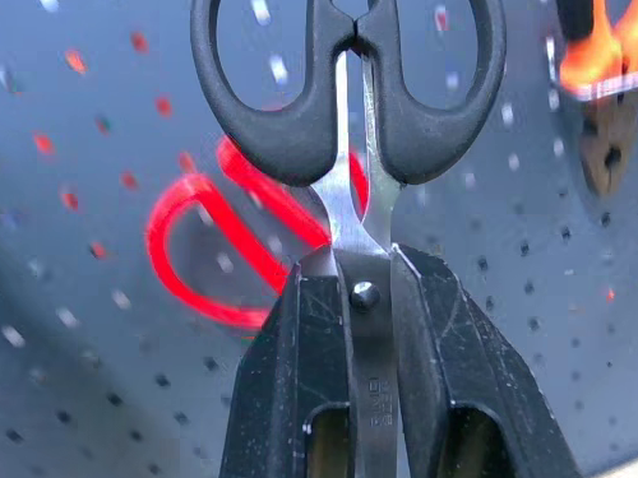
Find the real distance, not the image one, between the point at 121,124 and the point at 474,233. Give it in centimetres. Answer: About 16 cm, straight-line.
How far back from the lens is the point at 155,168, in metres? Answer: Looks like 0.20 m.
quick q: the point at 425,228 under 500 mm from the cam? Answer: yep
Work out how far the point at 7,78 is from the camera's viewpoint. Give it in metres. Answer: It's roughly 0.18 m from the lens.
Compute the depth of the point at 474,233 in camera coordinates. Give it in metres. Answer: Roughly 0.24 m.
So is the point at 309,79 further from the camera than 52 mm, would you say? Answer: yep
